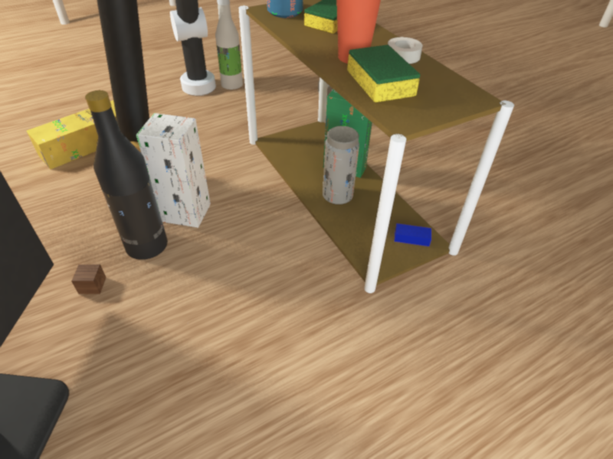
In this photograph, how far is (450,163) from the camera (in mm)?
1036

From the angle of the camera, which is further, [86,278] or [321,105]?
[321,105]

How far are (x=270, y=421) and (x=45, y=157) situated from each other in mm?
741

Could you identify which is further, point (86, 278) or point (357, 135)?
point (357, 135)

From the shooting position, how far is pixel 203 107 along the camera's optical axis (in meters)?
1.186

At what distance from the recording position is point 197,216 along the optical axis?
0.861m

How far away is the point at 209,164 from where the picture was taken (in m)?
1.015

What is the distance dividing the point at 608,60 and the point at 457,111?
1.158 m

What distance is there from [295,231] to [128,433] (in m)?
0.435

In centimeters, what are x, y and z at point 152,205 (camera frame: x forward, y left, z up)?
(76.2, 25.6, 4.0)

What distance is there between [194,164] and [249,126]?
0.272 metres

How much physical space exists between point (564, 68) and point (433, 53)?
1.282ft

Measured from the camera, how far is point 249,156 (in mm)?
1040

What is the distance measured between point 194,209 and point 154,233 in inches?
3.46

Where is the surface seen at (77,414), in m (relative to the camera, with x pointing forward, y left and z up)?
(0.620, 0.310, -0.251)

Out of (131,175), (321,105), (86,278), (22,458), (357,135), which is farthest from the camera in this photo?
(321,105)

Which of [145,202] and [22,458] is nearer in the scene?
[22,458]

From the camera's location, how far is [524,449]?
0.599 metres

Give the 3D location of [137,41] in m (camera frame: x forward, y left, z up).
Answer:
(0.738, 0.272, 0.303)

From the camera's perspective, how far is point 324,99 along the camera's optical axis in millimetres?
1088

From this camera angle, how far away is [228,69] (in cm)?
121.4

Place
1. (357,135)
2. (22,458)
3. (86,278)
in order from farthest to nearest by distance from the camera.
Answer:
(357,135) → (86,278) → (22,458)

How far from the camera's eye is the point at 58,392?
0.631 m
